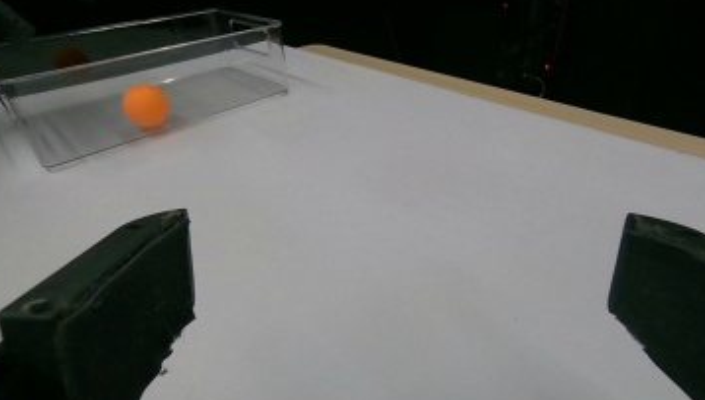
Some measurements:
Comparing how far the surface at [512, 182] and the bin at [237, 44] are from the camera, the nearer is the surface at [512, 182].
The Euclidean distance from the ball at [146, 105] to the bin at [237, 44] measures 10.8 centimeters.
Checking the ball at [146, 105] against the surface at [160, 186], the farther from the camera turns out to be the ball at [146, 105].
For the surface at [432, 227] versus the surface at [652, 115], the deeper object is the surface at [652, 115].
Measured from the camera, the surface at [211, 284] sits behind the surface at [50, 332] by 18.7 centimeters.
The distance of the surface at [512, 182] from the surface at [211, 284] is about 21.8 centimeters.
